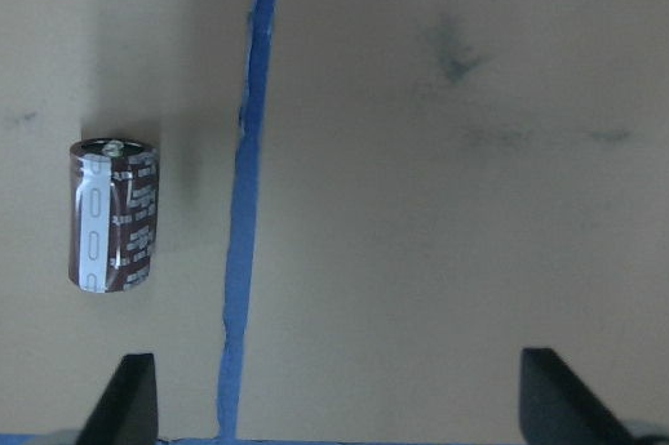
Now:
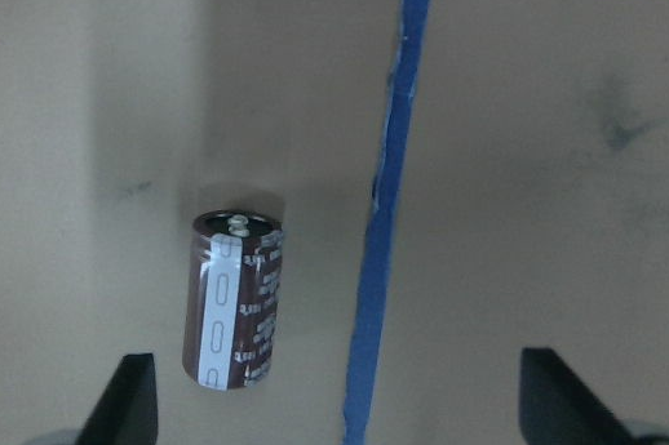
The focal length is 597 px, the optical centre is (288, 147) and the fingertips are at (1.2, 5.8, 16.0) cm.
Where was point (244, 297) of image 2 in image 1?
[115, 208]
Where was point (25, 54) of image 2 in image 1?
out of view
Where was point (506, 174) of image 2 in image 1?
[358, 104]
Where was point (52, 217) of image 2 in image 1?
out of view
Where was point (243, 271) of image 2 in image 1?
[113, 186]
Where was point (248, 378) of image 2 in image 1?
[126, 283]
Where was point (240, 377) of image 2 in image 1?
[119, 282]
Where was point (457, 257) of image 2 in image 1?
[318, 179]
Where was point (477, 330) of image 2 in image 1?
[339, 245]
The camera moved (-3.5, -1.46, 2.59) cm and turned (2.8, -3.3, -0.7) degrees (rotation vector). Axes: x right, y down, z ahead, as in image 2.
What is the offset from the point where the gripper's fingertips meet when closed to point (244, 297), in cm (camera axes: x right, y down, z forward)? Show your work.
Same point in image 1: (115, 208)
Lens distortion: small
Corrected for the turn = (115, 208) rotated by (-2.8, 3.3, 0.7) degrees = (150, 235)
Parallax in x = 150 − 244 = -94 px
Pixels from centre = 150 − 288 = -138 px
Depth = (focal length × move right − pixels from centre × move ahead) ÷ parallax = (597 × (-3.5) − (-138) × 2.59) ÷ (-94) = (-2089.5 − (-357.42)) ÷ (-94) = -1732.08 ÷ (-94) = 18.4 cm
Right of the camera = (x − centre x) × depth ÷ focal length = (244 − 288) × 18.4 ÷ 597 = -1.4 cm
Down from the camera = (y − centre y) × depth ÷ focal length = (297 − 147) × 18.4 ÷ 597 = 4.6 cm
Offset = (right, down, depth) − fingertips = (-1.4, 4.6, 18.4) − (1.2, 5.8, 16.0) = (-2.6, -1.2, 2.4) cm
Between the fingers? no
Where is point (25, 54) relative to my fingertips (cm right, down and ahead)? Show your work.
Same point in image 1: out of view, so can't triangulate
Depth ≈ 19.4 cm
Right of the camera = (x − centre x) × depth ÷ focal length = (25 − 288) × 19.4 ÷ 597 = -8.5 cm
Down from the camera = (y − centre y) × depth ÷ focal length = (54 − 147) × 19.4 ÷ 597 = -3.0 cm
Offset = (right, down, depth) − fingertips = (-8.5, -3.0, 19.4) − (1.2, 5.8, 16.0) = (-9.7, -8.8, 3.4) cm
Between the fingers? no
